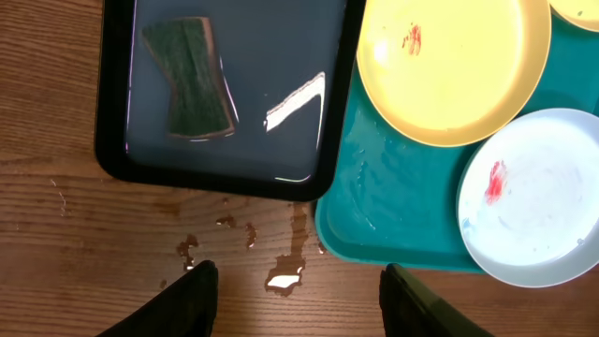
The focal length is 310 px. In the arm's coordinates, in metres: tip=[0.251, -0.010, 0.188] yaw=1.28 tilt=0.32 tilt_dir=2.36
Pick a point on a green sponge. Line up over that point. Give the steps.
Green sponge: at (192, 80)
Where the gripper would land: (268, 169)
Offset right in the image ≈ -0.059 m
Offset up in the image ≈ 0.076 m
Image right, in the arm's axes = (cos(yaw), sin(yaw)) = (cos(1.28), sin(1.28)) = (0.287, 0.958)
Image up, in the arm's axes = (-sin(yaw), cos(yaw)) = (-0.958, 0.287)
Move = offset right · image right + offset up · image up = -0.059 · (0.287, 0.958) + 0.076 · (-0.958, 0.287) = (-0.090, -0.035) m
Target = tip + move = (0.251, -0.010) + (-0.090, -0.035) = (0.161, -0.045) m
Distance to move = √((-0.090)² + (-0.035)²) = 0.097 m
Lined up to begin with (within 0.02 m)? 0.097 ≥ 0.02, so no
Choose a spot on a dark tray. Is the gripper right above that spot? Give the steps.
Dark tray: at (280, 56)
Where the gripper would land: (268, 169)
Offset right in the image ≈ 0.012 m
Offset up in the image ≈ 0.100 m
Image right, in the arm's axes = (cos(yaw), sin(yaw)) = (cos(1.28), sin(1.28)) = (0.287, 0.958)
Image up, in the arm's axes = (-sin(yaw), cos(yaw)) = (-0.958, 0.287)
Move = offset right · image right + offset up · image up = 0.012 · (0.287, 0.958) + 0.100 · (-0.958, 0.287) = (-0.092, 0.040) m
Target = tip + move = (0.251, -0.010) + (-0.092, 0.040) = (0.159, 0.030) m
Distance to move = √((-0.092)² + 0.040²) = 0.100 m
Lined up (within 0.02 m)? 0.100 ≥ 0.02, so no
